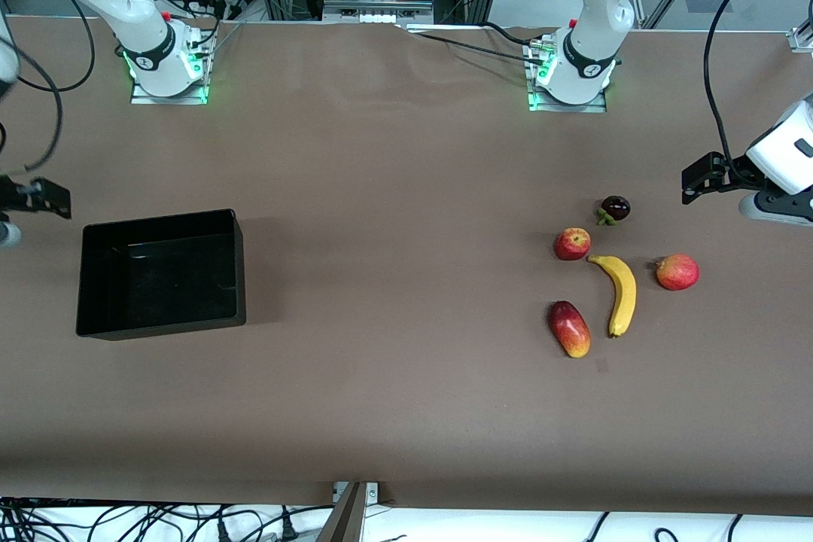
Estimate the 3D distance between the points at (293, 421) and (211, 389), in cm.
18.6
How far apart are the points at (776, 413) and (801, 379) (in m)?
0.099
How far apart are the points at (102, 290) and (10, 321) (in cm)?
20.9
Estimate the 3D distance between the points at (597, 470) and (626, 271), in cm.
42.0
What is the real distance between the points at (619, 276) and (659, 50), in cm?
68.1
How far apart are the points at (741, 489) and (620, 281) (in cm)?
45.8
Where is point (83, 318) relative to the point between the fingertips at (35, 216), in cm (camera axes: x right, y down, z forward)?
-6.3, 17.8, 23.6
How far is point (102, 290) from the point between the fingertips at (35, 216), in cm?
36.0
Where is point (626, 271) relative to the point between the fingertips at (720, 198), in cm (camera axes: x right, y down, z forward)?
6.9, 10.3, 37.6
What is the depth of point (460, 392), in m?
1.028
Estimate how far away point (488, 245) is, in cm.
113.4
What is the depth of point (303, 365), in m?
1.046
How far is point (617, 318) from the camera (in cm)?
105.1
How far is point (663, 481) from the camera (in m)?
0.973
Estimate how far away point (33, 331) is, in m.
1.066
